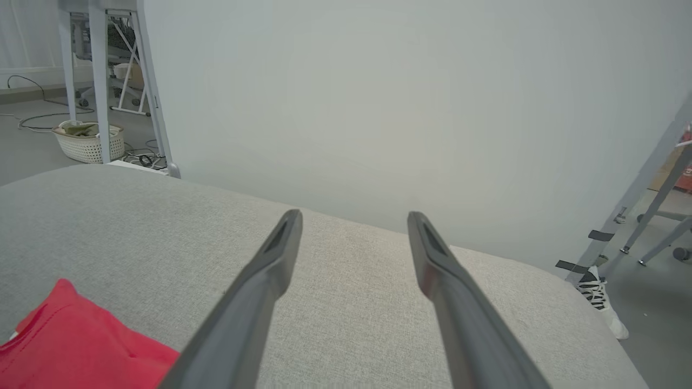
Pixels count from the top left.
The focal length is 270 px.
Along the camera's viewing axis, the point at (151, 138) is 67.5 in out.
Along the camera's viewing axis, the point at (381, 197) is 26.7 in out.
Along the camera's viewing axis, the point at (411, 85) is 21.3 in out.
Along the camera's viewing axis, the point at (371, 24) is 20.4 in out.
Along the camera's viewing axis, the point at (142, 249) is 14.0 in out.
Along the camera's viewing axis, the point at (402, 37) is 20.1 in out.
